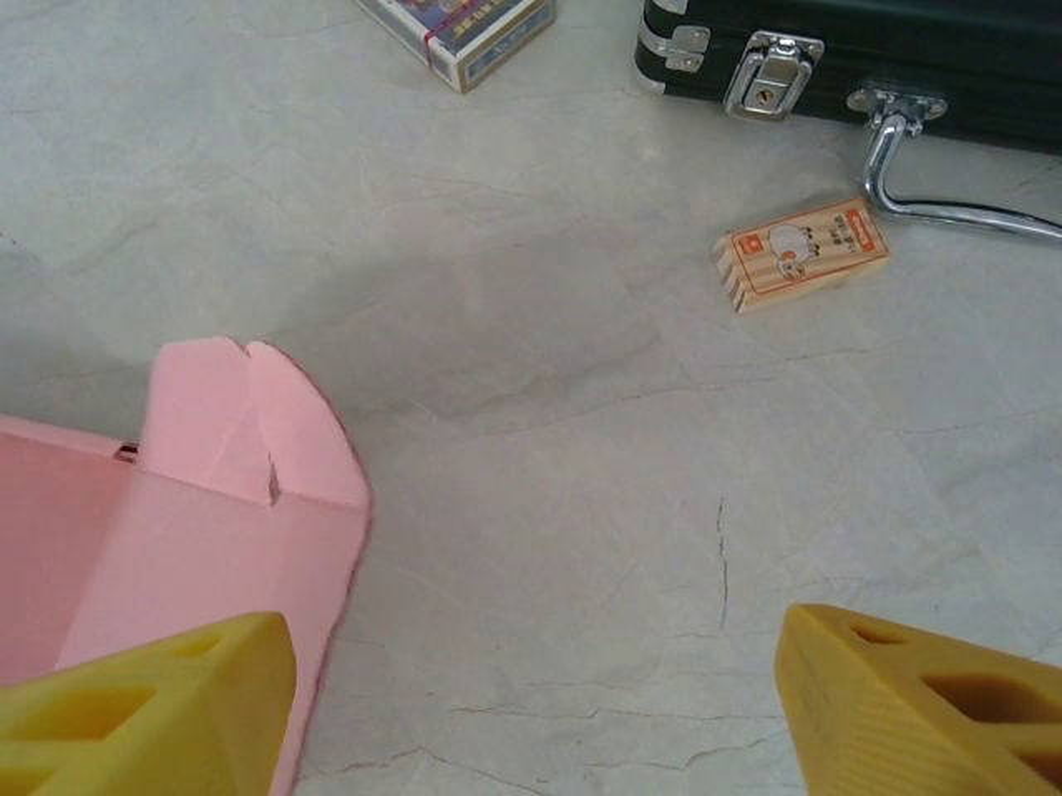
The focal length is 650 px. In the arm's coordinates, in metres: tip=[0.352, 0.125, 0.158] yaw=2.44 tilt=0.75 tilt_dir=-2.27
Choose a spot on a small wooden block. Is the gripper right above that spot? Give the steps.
Small wooden block: at (800, 252)
Where the gripper would land: (532, 615)
Gap right in the image ~ 0.104 m
Gap up in the image ~ 0.132 m
Image right, in the arm's axes = (cos(yaw), sin(yaw)) = (cos(2.44), sin(2.44)) = (-0.764, 0.645)
Image up, in the arm's axes = (-sin(yaw), cos(yaw)) = (-0.645, -0.764)
Move = gap right * image right + gap up * image up = 0.104 * (-0.764, 0.645) + 0.132 * (-0.645, -0.764) = (-0.165, -0.034) m
Target = tip + move = (0.352, 0.125) + (-0.165, -0.034) = (0.187, 0.091) m
Distance to move = sqrt((-0.165)**2 + (-0.034)**2) = 0.168 m
Lined up (within 0.02 m)? 0.168 >= 0.02, so no
